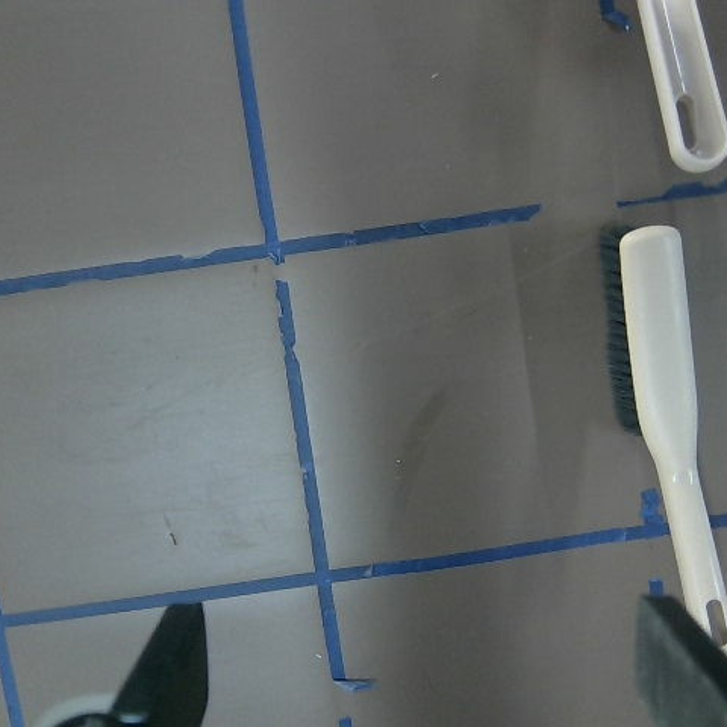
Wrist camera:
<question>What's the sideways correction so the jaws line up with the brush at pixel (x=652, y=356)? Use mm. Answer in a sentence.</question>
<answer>To line the gripper up with the brush at pixel (x=652, y=356), it needs to move 166 mm to the right.</answer>
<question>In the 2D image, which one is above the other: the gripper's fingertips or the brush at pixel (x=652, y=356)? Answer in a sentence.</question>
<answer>The brush at pixel (x=652, y=356) appears above the gripper's fingertips in the 2D image.</answer>
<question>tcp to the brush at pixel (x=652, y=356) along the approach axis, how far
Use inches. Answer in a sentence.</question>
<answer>The forward distance from the fingertips along the gripper's axis to the brush at pixel (x=652, y=356) is 11.1 in.</answer>
